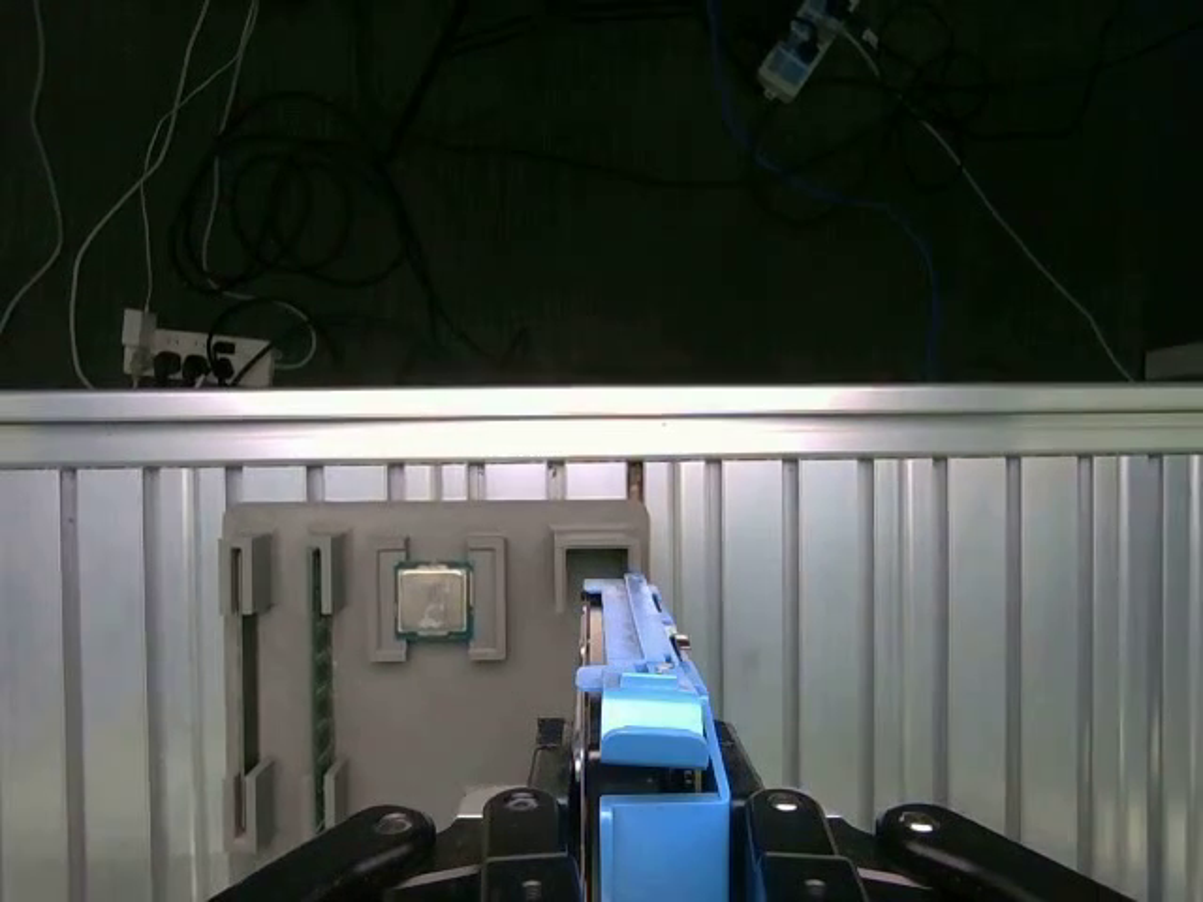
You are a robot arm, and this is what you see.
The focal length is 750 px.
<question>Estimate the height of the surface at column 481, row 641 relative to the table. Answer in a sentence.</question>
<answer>It's 0.019 m up.</answer>
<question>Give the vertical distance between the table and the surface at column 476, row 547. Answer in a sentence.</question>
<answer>Its height is 0.020 m.</answer>
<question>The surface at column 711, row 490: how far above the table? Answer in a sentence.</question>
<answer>Its height is 0.000 m.</answer>
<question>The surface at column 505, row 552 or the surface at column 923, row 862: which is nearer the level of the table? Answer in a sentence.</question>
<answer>It's the surface at column 505, row 552.</answer>
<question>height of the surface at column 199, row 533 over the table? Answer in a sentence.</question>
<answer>Its height is 0.000 m.</answer>
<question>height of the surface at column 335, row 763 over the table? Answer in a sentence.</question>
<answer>It's 0.019 m up.</answer>
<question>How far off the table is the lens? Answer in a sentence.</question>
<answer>It's 0.374 m up.</answer>
